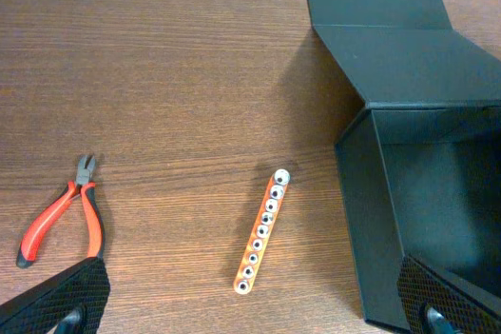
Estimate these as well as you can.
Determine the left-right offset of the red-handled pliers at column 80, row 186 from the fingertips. Left 163 mm.
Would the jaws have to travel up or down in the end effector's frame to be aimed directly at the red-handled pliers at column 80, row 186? Down.
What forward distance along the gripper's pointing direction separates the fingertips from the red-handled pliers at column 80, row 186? 176 mm.
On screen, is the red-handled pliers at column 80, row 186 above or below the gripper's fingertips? Above.
